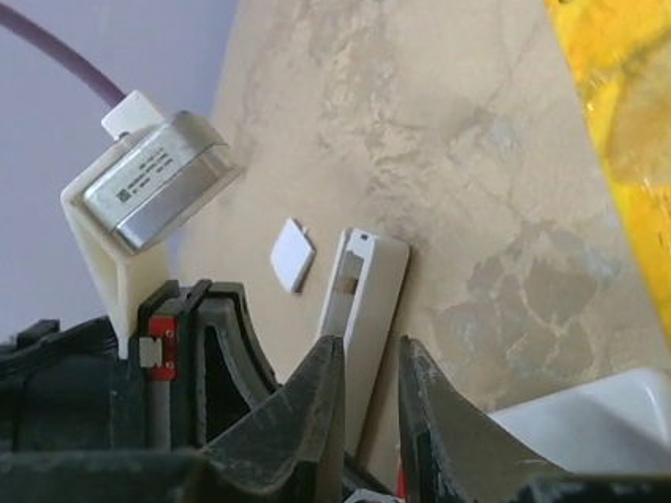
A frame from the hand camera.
Check: point 269,351 nearer than 100 cm to camera?
A) Yes
B) No
Answer:
A
How far off is point 182,219 from point 269,351?
A) 11.7 cm
B) 3.0 cm
C) 23.3 cm
D) 5.9 cm
Answer:
C
Is distance camera to point 568,163 smaller than 40 cm?
A) No
B) Yes
Answer:
B
distance camera point 182,219
A) 11.4 cm
B) 6.7 cm
C) 19.2 cm
Answer:
C
I'd like the distance from the camera to point 206,170.
A) 4.9 cm
B) 9.5 cm
C) 18.5 cm
D) 2.5 cm
Answer:
C
How far is point 206,170 to point 268,279?
A) 5.9 cm
B) 25.7 cm
C) 12.3 cm
Answer:
B
